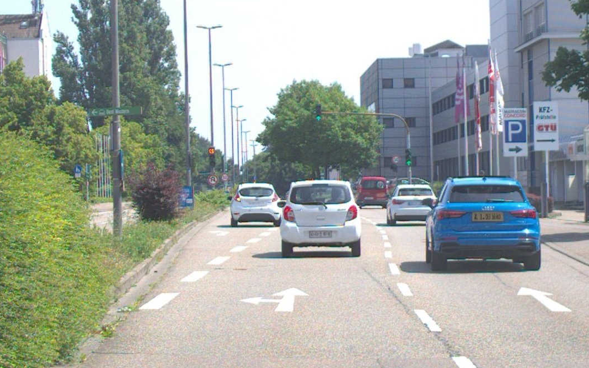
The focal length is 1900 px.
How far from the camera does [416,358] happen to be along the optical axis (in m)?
16.3

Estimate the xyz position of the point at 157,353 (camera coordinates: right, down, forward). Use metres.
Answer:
(-1.20, 1.48, 16.66)

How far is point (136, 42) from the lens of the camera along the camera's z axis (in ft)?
122

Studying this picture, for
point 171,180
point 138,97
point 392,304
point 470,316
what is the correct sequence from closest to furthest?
point 470,316 → point 392,304 → point 138,97 → point 171,180

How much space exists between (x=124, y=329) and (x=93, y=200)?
6.90 ft

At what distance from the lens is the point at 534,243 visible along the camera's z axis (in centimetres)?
3082

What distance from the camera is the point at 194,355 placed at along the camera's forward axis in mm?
16547

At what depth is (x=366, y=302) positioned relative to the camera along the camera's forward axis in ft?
78.0

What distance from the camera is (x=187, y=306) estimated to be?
2295 cm

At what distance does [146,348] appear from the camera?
672 inches

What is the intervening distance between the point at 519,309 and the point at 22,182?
398 inches

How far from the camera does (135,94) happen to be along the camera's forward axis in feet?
121

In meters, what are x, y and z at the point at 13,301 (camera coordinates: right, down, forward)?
(-1.84, 0.76, 12.42)

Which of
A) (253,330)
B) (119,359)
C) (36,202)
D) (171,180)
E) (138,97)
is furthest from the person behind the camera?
(171,180)

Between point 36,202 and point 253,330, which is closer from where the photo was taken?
point 36,202

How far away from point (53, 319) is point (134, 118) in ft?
78.3

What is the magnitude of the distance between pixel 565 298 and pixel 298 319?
4668 mm

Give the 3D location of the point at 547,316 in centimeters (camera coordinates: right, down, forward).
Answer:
(282, 147, 2124)

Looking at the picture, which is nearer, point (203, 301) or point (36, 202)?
point (36, 202)

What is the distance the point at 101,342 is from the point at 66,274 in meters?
1.78

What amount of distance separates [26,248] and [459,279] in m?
16.4

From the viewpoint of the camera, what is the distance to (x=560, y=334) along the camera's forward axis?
61.7 feet

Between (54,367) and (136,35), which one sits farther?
(136,35)
